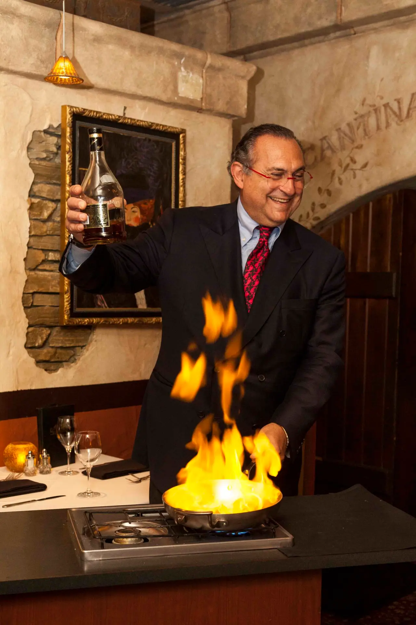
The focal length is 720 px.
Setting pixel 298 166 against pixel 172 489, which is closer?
pixel 172 489

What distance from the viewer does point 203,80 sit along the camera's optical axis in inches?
167

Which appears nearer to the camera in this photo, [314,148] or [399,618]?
[399,618]

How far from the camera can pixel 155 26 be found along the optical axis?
17.1 feet

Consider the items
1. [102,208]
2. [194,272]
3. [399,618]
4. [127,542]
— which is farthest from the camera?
[399,618]

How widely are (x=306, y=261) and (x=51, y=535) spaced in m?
1.40

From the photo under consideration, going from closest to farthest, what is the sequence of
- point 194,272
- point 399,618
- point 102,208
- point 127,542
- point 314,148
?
point 127,542, point 102,208, point 194,272, point 399,618, point 314,148

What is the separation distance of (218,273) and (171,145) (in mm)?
1717

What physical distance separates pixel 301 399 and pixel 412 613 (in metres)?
2.18

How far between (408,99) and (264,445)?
9.01ft

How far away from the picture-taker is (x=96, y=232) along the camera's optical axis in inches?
82.0

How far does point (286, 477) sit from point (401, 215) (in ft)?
7.41

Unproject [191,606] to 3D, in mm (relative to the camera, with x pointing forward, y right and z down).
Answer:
(1570, -36, 636)

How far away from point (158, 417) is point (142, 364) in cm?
162

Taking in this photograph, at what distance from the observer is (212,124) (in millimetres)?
4363

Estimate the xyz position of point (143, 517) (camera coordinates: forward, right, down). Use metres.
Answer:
(1.78, -0.16, 0.50)

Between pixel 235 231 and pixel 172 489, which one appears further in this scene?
pixel 235 231

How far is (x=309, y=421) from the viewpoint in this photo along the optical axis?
87.7 inches

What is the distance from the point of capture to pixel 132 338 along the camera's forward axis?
4.11m

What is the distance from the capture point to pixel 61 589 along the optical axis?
1.45 m

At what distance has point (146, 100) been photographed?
4.01 meters

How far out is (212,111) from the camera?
170 inches

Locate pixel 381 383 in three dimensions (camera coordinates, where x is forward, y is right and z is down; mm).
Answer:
(4523, 1081, 443)
